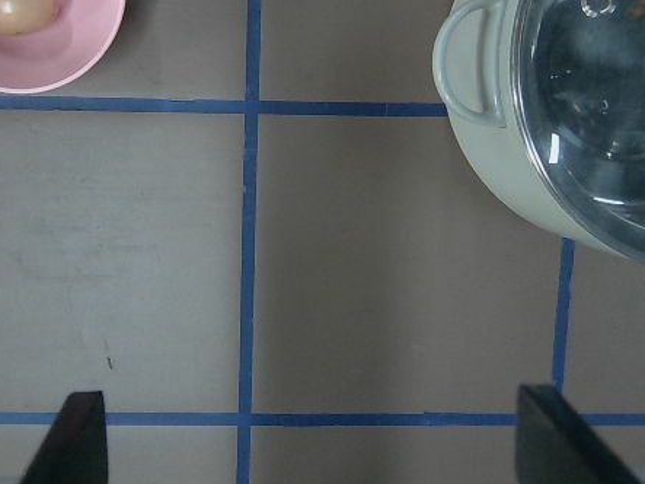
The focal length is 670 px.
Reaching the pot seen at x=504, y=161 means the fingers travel 135 mm right, 33 mm up and 238 mm forward.
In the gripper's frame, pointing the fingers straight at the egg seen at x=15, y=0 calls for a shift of 168 mm left and 133 mm up.
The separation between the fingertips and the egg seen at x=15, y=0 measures 365 mm.
